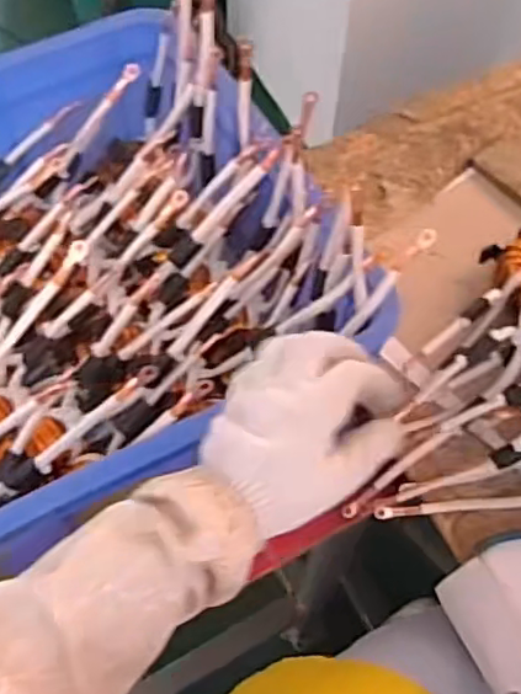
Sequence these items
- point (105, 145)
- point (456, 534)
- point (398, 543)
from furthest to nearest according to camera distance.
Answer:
point (398, 543)
point (105, 145)
point (456, 534)

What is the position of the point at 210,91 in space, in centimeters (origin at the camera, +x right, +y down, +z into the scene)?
(-4.6, -22.5, 72.0)

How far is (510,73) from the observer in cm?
92.7

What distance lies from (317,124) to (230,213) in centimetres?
102.0

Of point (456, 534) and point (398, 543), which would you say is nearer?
point (456, 534)

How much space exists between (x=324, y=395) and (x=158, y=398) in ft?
0.734

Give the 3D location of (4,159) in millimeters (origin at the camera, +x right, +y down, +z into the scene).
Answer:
(-251, -180, 775)

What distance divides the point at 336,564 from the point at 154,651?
81.1cm

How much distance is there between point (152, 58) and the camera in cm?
77.3

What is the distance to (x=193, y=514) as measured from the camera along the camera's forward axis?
0.384m

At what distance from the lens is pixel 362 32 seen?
1.428 m

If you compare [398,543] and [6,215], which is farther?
[398,543]

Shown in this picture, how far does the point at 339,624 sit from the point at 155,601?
2.812 ft

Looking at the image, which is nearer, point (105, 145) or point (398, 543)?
point (105, 145)

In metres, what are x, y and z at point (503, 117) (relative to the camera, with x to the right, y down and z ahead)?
(0.274, -0.254, 0.905)

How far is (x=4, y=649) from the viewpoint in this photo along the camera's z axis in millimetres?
360

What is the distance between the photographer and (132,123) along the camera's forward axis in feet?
2.712

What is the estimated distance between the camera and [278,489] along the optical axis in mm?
421

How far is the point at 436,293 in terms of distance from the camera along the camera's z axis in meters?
0.809

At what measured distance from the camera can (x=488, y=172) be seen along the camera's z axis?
0.853 meters

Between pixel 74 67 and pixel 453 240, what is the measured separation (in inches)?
15.89

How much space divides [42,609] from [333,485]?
0.171m

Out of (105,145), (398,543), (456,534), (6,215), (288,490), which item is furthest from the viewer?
(398,543)
